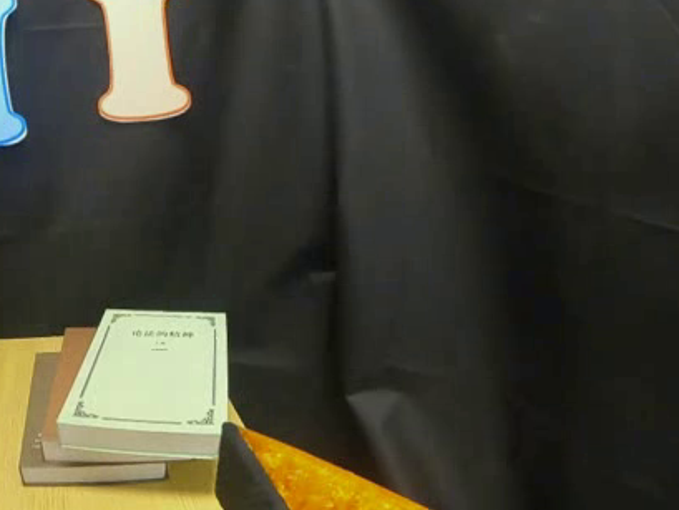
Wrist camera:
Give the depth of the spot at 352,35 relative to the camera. Estimated at 29.4 in.
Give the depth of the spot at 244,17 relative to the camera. Estimated at 31.1 in.
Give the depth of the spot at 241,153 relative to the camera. Estimated at 32.8 in.
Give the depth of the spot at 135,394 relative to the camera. Estimated at 18.3 in.
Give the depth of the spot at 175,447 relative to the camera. Estimated at 17.1 in.
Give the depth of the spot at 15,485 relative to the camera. Estimated at 17.2 in.
